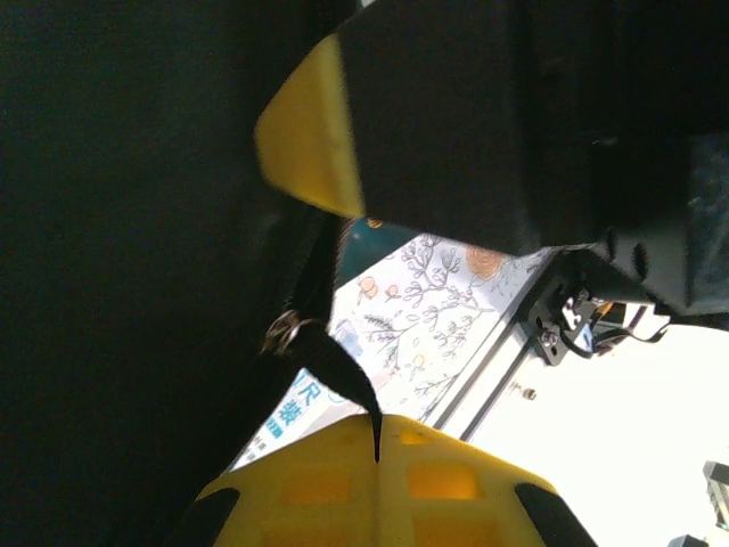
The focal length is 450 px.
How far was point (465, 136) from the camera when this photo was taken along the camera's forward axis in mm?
80

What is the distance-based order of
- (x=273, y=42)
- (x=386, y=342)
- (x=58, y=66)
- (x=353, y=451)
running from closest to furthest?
(x=353, y=451) < (x=58, y=66) < (x=273, y=42) < (x=386, y=342)

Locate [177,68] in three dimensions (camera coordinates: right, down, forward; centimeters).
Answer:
(-8.1, -8.7, 18.6)

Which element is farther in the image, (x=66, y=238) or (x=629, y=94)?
(x=66, y=238)

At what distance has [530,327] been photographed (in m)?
0.360

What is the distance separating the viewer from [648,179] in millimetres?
67

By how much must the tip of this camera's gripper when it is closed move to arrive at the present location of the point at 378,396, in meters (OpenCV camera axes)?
(0.005, 0.044, 0.193)

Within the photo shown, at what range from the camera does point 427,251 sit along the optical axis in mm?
300

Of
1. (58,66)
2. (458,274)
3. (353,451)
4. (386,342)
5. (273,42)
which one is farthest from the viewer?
(458,274)

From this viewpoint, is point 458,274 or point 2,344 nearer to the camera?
point 2,344

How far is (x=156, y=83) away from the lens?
0.184 meters

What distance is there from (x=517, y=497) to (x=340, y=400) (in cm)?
21.2

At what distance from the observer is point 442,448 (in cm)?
7.5

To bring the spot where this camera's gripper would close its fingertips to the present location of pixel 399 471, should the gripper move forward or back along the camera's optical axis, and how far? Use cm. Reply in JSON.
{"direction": "back", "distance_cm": 2.5}

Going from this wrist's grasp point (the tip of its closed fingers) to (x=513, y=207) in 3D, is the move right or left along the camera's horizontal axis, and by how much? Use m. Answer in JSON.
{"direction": "right", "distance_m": 0.025}

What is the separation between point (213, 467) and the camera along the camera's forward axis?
8.43 inches

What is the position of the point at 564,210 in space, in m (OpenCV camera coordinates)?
(0.038, -0.012, 0.085)

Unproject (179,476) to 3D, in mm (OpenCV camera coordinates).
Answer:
(-89, 95, 207)

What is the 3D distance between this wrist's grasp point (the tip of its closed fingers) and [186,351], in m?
0.138

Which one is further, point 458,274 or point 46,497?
point 458,274

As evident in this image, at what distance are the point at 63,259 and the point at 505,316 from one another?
0.293m

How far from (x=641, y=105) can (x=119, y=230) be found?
0.185 meters

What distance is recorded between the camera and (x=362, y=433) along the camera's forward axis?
81 mm

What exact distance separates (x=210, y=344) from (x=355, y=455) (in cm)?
15.1

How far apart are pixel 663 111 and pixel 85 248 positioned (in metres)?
0.194

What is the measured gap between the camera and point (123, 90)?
17.7 centimetres

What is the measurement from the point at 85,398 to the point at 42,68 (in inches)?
5.08
